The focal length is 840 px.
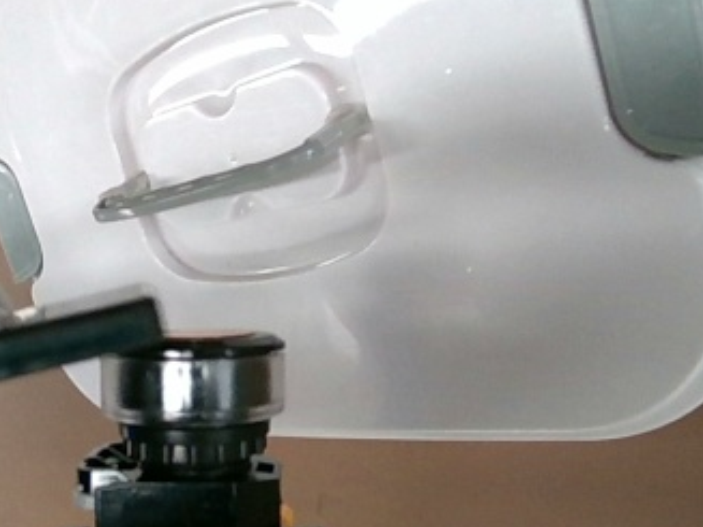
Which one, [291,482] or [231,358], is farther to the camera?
[291,482]

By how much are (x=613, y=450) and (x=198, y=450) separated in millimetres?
339

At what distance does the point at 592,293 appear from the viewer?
255 millimetres

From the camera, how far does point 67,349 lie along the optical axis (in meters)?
0.169

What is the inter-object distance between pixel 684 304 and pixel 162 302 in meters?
0.213

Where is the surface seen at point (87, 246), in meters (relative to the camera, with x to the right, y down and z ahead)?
(-0.123, -0.008, 0.376)

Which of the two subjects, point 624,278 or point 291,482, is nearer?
point 624,278

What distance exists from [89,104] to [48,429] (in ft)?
1.485

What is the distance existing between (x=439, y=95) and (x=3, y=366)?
0.506ft

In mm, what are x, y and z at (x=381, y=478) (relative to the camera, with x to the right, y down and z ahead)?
(18, 136, 532)

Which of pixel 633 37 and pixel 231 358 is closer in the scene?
pixel 231 358

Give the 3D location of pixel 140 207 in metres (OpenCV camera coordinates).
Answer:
(-0.081, -0.021, 0.312)

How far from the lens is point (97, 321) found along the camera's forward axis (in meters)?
0.169

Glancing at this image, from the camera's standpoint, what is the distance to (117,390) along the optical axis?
15.5 cm

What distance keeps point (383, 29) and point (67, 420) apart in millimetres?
541

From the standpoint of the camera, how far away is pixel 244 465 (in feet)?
0.512

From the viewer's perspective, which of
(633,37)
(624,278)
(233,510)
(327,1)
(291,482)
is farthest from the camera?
(291,482)

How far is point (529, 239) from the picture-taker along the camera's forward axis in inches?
10.26

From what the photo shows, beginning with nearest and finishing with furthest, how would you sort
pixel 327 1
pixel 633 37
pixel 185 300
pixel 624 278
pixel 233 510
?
pixel 233 510 < pixel 633 37 < pixel 624 278 < pixel 327 1 < pixel 185 300

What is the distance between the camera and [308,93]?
0.292m

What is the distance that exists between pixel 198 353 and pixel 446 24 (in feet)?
0.471

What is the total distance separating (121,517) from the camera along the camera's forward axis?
0.488 feet

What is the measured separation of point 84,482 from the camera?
155 mm
